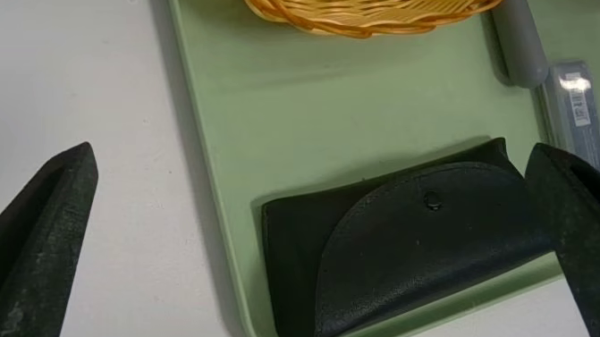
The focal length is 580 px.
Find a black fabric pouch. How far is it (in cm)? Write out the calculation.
Location: (382, 244)
Endpoints: (372, 178), (420, 304)
Apparent span = √((420 - 372)² + (304 - 178)²) = 135 px
Physical span ≈ 6.5 cm
Distance = focal length · physical span / apparent span = 580 · 6.5 / 135 = 27.9 cm
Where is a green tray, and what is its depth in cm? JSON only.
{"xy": [325, 110], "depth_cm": 31.2}
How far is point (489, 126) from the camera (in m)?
0.350
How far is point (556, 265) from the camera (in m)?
0.354
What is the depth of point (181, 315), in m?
0.276
